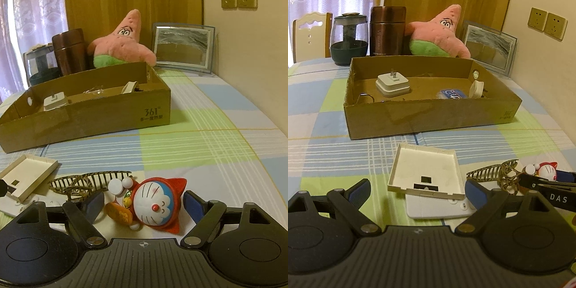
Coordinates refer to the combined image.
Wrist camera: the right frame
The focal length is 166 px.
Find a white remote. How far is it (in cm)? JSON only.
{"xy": [436, 208], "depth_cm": 16.5}
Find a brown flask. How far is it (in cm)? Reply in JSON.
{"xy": [387, 29], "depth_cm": 39.2}
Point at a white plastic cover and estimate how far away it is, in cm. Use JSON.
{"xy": [425, 170], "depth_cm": 20.7}
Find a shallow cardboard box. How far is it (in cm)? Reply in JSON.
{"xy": [429, 119], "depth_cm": 25.8}
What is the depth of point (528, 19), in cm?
38.2
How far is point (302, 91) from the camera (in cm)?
31.9
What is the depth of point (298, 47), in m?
0.84
